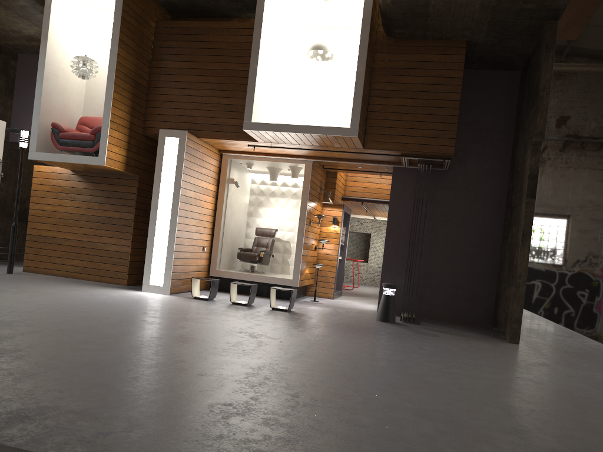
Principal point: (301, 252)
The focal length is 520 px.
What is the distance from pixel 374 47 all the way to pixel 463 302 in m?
5.16

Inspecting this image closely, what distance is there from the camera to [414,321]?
995cm

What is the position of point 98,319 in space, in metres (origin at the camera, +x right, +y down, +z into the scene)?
(-2.49, 0.82, 6.37)

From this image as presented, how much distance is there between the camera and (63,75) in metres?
10.1

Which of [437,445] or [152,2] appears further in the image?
[152,2]

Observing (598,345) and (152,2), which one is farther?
(152,2)

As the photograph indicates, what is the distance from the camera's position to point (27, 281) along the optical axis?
30.8ft

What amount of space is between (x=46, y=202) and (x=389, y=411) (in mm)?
9513

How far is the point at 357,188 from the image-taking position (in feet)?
45.6

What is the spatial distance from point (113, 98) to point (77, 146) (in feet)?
3.78

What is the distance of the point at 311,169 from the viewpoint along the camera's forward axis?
1103 cm

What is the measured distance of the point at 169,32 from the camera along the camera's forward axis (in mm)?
10371

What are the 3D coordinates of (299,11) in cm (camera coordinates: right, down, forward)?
(-4, -460, 996)

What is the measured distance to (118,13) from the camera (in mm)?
9323

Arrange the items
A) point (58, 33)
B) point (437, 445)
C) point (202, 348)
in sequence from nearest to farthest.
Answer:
point (437, 445) < point (202, 348) < point (58, 33)

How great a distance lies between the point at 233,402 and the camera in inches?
145

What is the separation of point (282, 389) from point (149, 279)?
20.8 feet

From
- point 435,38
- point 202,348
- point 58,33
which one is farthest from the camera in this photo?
point 58,33

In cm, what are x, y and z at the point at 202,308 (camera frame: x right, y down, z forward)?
(-159, 91, 837)

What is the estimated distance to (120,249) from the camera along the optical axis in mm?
10517

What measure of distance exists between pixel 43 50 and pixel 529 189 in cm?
893

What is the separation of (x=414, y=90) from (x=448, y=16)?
4.50ft

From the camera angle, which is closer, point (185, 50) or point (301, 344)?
point (301, 344)
